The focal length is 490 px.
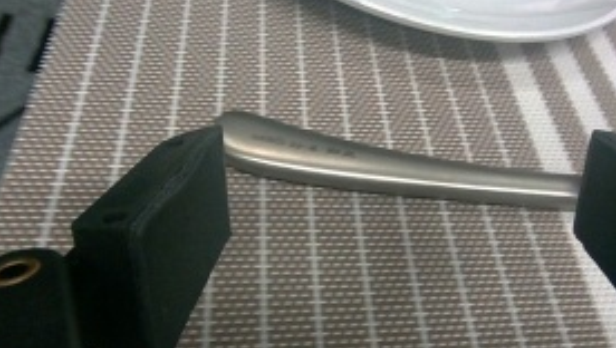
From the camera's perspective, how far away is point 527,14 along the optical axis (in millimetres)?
179

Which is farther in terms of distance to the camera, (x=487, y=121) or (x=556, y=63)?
(x=556, y=63)

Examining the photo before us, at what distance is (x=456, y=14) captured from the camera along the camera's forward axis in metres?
0.162

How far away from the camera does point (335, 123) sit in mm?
150

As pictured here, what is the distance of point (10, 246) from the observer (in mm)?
120

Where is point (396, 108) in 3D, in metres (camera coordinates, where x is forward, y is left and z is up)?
(0.156, -0.029, 0.022)

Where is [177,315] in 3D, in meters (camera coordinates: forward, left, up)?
(0.078, 0.020, -0.021)

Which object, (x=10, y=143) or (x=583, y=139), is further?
(x=10, y=143)

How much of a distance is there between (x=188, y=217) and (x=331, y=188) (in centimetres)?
6.2

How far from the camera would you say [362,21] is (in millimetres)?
177

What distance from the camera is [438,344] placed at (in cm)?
11.8

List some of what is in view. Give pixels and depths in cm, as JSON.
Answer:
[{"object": "silver knife", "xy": [389, 168], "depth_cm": 14.1}, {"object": "striped placemat", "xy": [355, 286], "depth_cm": 12.3}]

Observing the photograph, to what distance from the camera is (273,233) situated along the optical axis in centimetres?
12.9

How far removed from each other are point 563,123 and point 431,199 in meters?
0.064

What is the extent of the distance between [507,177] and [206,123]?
9.3cm

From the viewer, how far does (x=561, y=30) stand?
16.1 cm

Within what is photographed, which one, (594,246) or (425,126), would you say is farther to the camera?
(425,126)

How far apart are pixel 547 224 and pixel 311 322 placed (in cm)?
7.6
